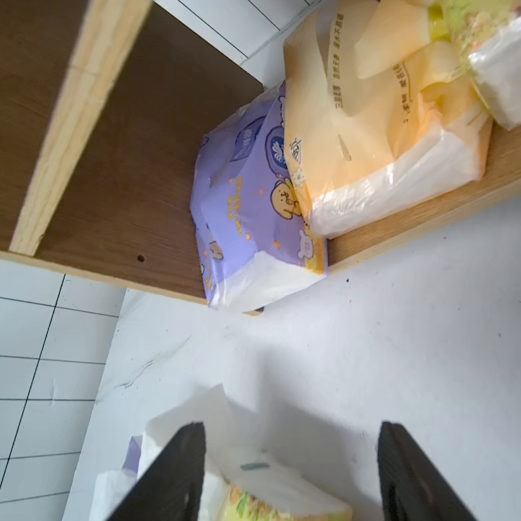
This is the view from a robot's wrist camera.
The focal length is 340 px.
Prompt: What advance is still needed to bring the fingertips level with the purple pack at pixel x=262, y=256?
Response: approx. 10.1cm

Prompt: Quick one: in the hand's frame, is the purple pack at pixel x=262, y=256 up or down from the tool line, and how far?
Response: up: 0.3cm

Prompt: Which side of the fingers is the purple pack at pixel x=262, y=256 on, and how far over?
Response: left: 1.9cm

